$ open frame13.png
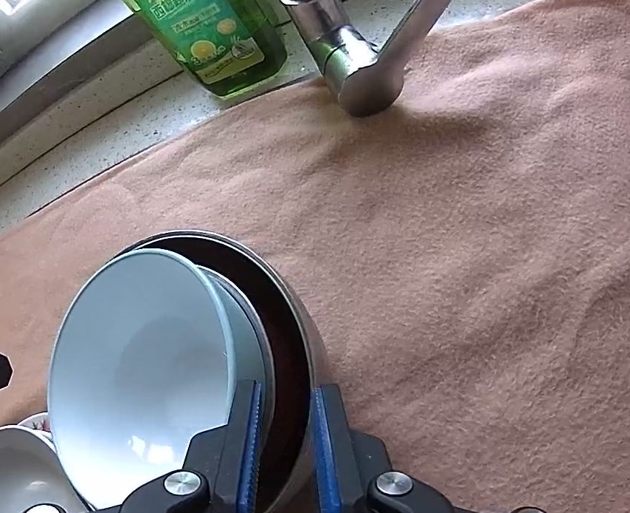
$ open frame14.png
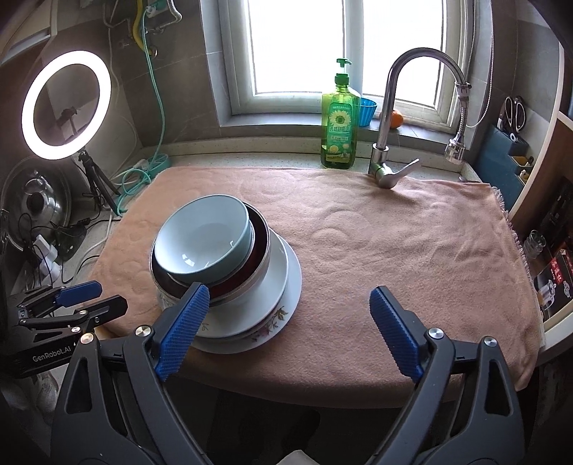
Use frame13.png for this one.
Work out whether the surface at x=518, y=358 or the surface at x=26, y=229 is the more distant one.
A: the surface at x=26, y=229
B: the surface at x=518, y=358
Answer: A
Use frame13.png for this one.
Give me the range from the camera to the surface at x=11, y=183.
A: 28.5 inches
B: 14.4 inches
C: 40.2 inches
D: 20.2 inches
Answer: D
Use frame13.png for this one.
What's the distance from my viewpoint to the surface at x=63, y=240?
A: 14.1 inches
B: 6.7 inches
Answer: A
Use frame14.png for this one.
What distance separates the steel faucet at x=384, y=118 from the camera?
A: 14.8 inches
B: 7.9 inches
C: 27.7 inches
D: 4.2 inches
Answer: A
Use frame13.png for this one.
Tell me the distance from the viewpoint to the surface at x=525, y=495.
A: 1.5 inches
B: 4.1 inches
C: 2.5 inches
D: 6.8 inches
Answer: D
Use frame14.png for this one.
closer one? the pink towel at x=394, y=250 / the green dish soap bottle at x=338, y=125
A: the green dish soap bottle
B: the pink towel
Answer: B
